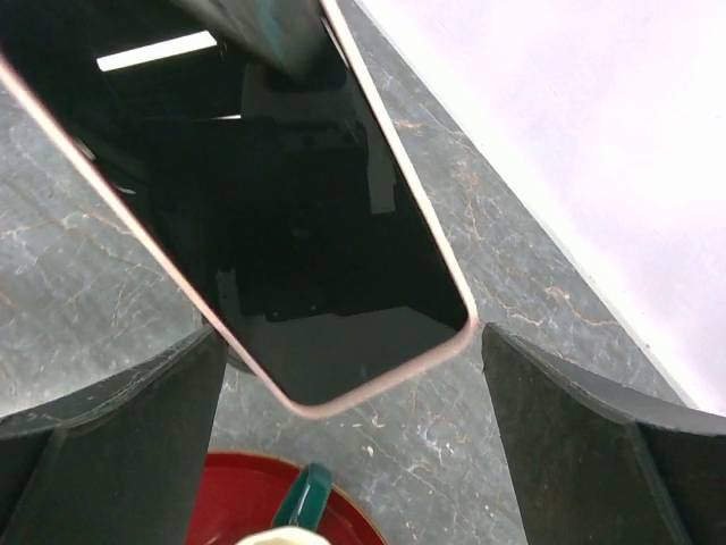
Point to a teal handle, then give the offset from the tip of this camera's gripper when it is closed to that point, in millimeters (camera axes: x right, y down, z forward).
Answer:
(298, 496), offset (-33, 105, 99)

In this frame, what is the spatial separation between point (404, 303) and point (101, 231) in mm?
332

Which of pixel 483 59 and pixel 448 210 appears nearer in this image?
pixel 448 210

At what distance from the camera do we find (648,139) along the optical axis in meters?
0.458

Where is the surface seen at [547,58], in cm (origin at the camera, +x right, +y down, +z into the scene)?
(21.1, -24.3, 49.9)

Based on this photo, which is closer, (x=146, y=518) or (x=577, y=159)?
(x=146, y=518)

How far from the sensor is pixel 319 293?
13.6cm

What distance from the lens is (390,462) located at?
1.225 ft

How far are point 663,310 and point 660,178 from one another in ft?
0.526

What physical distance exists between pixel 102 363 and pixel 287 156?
295mm

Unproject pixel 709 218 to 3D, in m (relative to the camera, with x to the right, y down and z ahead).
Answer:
(0.355, -0.056, 0.448)

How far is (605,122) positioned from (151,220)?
51.0cm

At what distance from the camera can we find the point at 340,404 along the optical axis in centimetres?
15.5

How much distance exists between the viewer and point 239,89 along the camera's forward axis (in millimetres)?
108

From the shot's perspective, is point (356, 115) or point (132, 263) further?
point (132, 263)

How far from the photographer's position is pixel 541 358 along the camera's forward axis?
111 millimetres

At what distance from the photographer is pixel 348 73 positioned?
0.111m

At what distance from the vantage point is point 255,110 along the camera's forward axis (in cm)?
11.1
